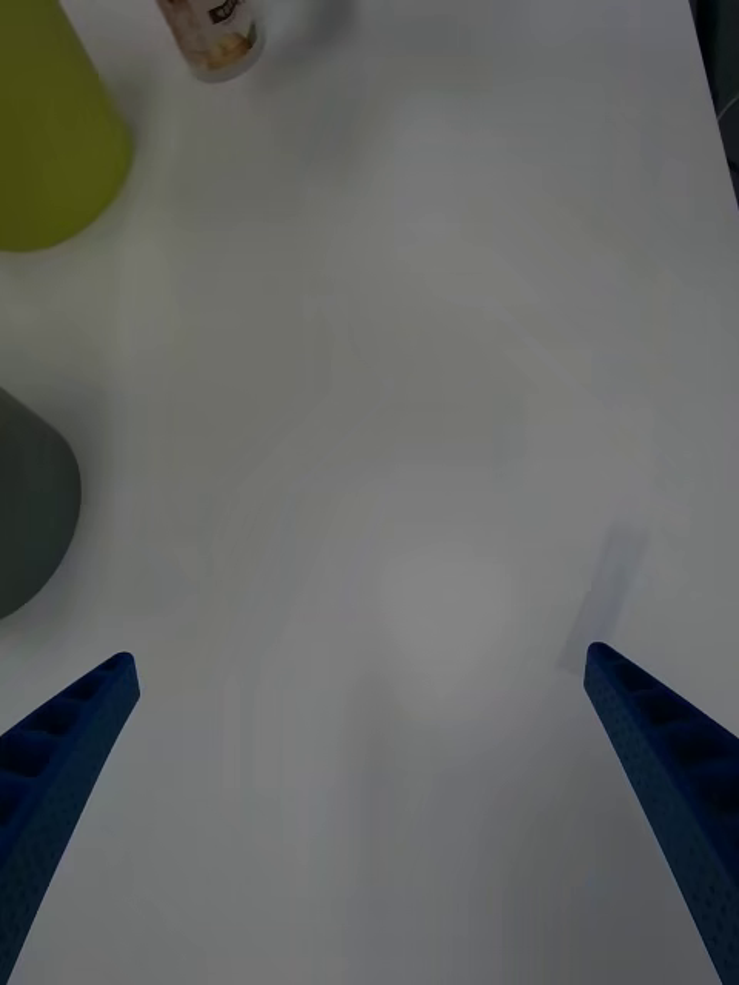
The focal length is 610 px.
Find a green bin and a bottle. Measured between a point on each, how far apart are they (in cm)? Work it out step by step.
Green bin: pixel (45, 139), depth ≈ 42.6 cm
Bottle: pixel (214, 39), depth ≈ 48.5 cm
Difference across the image ≈ 15.7 cm
Depth difference = 48.5 - 42.6 = 5.9 cm
Straight-line distance = sqrt(difference across the image^2 + depth difference^2) = sqrt(15.7^2 + 5.9^2) = 16.8 cm
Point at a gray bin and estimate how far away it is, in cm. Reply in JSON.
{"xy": [23, 508], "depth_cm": 35.6}
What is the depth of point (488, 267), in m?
0.413
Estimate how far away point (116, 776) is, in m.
0.353
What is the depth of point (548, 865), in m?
0.292
